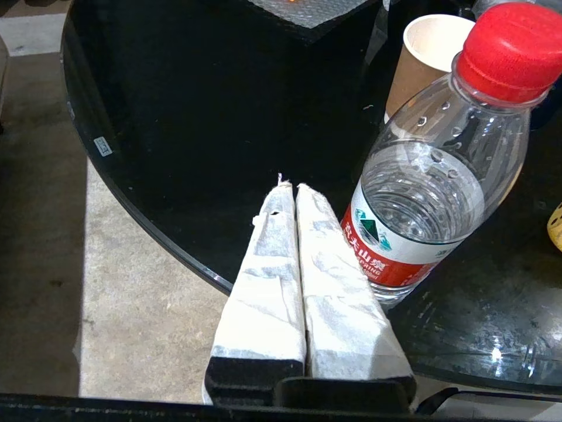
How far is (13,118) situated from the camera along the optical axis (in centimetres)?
92.5

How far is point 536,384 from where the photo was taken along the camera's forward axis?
0.897ft

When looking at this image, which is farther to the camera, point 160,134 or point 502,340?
point 160,134

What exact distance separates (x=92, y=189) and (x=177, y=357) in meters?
0.432

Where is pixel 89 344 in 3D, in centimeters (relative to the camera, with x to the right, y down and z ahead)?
(-34.7, 24.2, 65.6)

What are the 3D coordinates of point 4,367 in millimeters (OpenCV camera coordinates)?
(-484, 274, 620)

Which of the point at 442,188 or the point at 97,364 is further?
the point at 97,364

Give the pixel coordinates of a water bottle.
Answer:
(433, 175)

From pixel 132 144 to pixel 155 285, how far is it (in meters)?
0.436

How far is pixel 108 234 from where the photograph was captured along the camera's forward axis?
774 millimetres

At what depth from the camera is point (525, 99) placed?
0.443ft

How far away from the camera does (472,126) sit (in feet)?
0.482

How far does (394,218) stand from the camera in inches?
7.31

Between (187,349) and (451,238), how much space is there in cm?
59.4

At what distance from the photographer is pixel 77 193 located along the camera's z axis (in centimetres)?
82.0

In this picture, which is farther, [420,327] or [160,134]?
[160,134]

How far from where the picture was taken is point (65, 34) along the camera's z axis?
437 mm

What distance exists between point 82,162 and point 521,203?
87.3 centimetres
